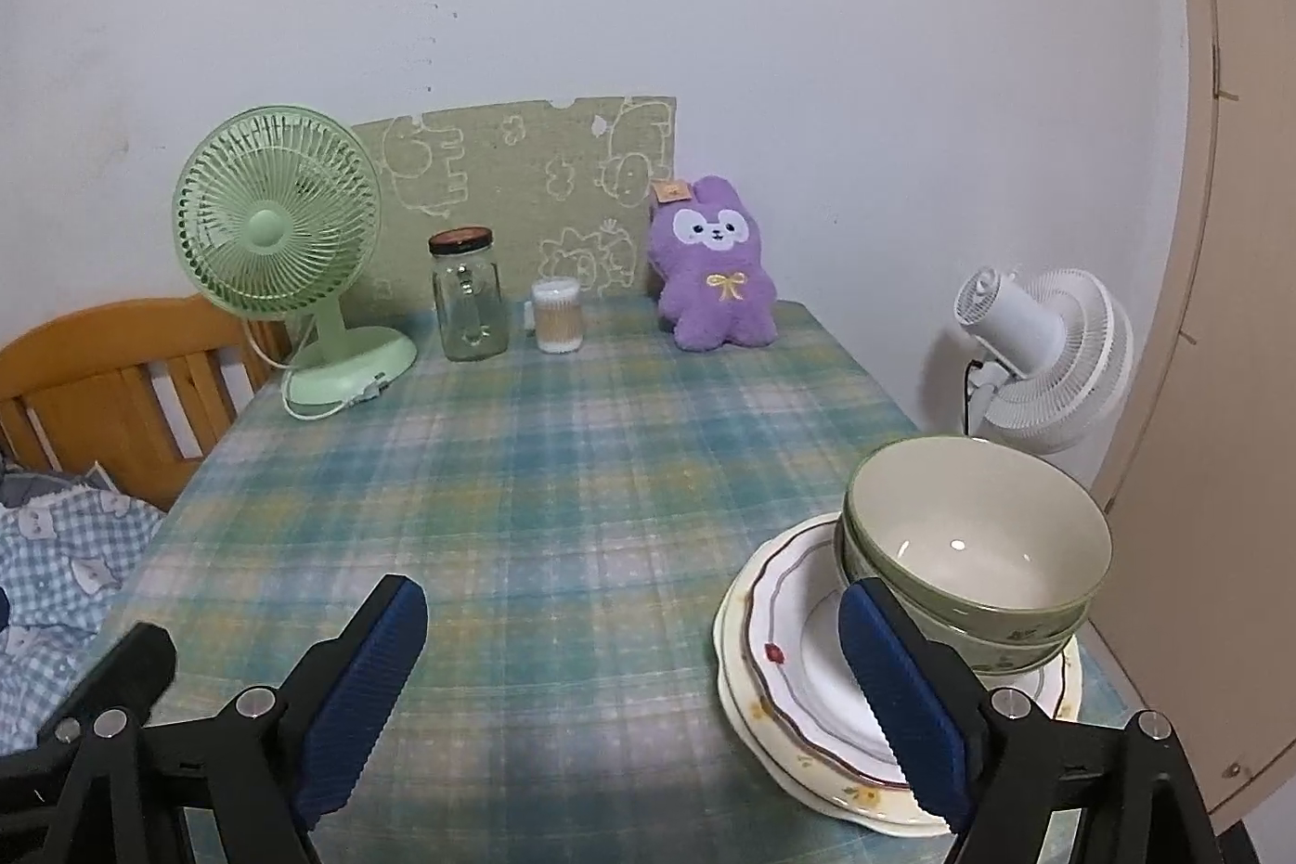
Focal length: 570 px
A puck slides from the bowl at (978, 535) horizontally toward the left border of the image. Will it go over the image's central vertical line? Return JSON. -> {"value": "yes"}
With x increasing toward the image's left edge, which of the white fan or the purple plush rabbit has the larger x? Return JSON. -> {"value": "the purple plush rabbit"}
